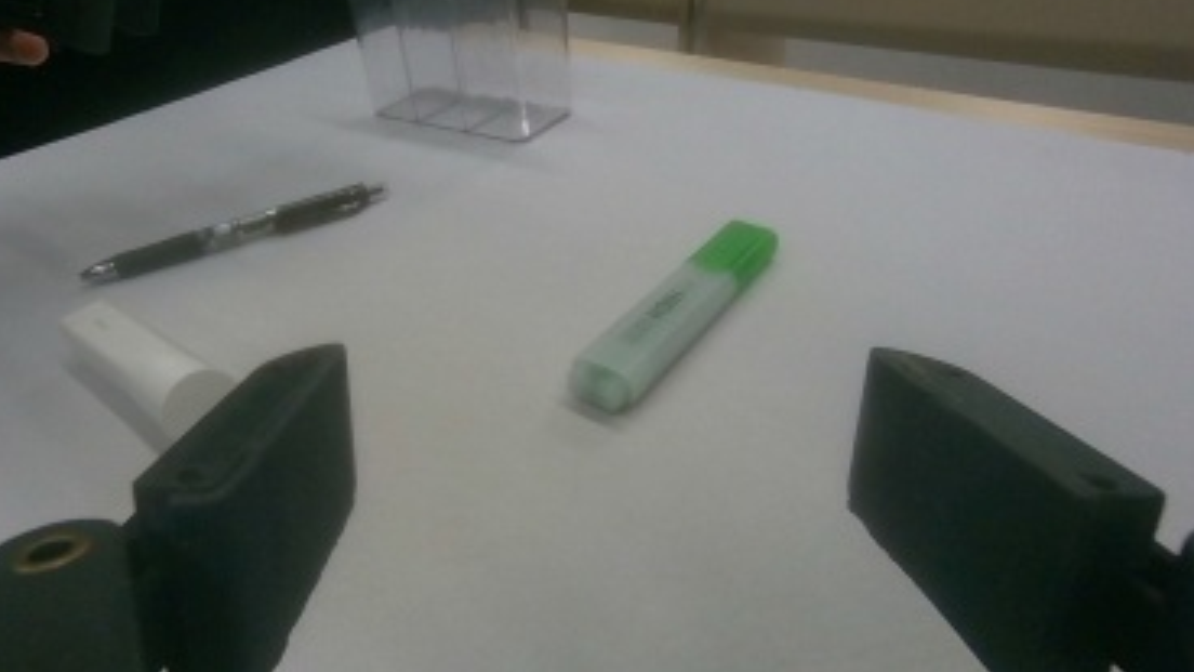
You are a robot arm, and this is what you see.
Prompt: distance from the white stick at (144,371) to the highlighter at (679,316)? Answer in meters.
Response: 0.184 meters

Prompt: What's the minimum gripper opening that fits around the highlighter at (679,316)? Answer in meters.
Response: 0.024 meters

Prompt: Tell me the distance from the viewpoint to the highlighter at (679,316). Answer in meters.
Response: 0.250 meters

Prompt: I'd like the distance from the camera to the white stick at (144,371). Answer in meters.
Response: 0.236 meters

